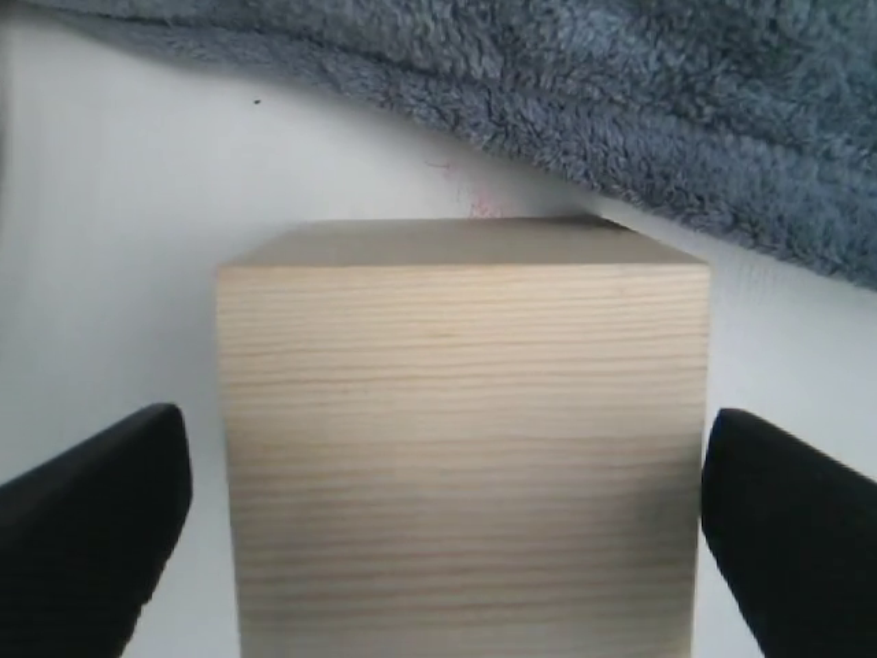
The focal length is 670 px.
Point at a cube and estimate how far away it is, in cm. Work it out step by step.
Position in the image: (463, 440)
Endpoints: (226, 438), (699, 438)
Size in the image = 699 - 226 = 473 px
Physical size ≈ 7.4 cm
Depth = focal length * physical size / size in the image = 670 * 7.4 / 473 = 10.5 cm
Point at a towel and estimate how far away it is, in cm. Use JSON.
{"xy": [618, 98], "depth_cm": 13.4}
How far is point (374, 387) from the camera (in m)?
0.107
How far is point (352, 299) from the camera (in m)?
0.105
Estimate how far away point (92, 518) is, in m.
0.091
